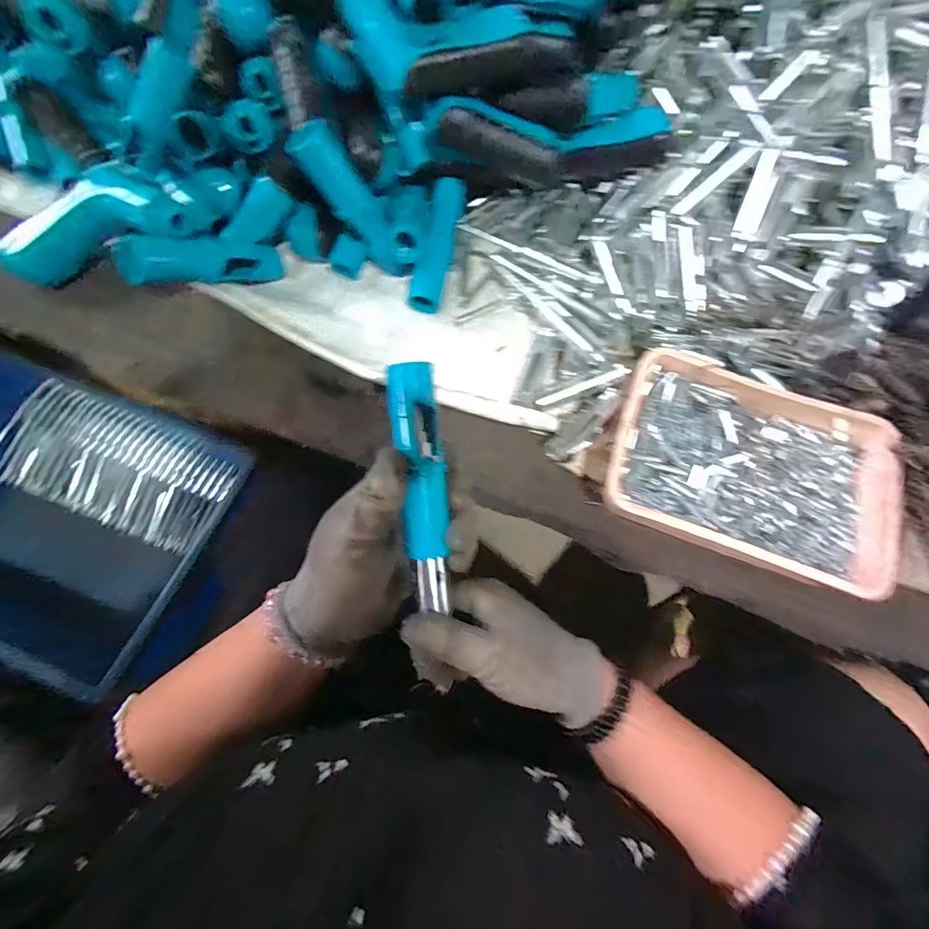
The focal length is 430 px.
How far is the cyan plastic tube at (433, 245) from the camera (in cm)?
38.0
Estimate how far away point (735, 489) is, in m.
0.312
